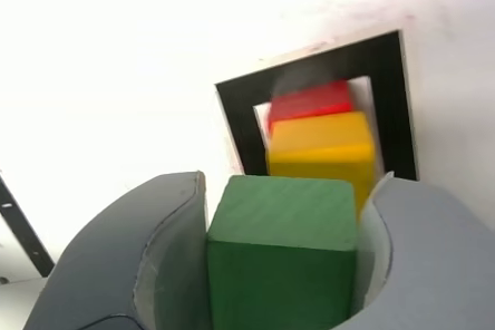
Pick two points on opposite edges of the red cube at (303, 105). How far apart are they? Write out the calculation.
Actual span ≈ 4.1 cm
Opposite edges: (267, 115), (350, 94)
Span in pixels = √((350 − 267)² + (115 − 94)²) = 86 px
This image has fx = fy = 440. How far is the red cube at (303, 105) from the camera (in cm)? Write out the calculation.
Distance from the camera = focal length × actual span ÷ span in pixels = 440 × 4.1 ÷ 86 = 21.0 cm
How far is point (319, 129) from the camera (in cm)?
19.1
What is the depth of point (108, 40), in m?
0.24
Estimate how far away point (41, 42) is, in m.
0.25
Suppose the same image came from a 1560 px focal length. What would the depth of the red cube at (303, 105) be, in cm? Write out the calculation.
Distance from the camera = focal length × actual span ÷ span in pixels = 1560 × 4.1 ÷ 86 = 74.4 cm
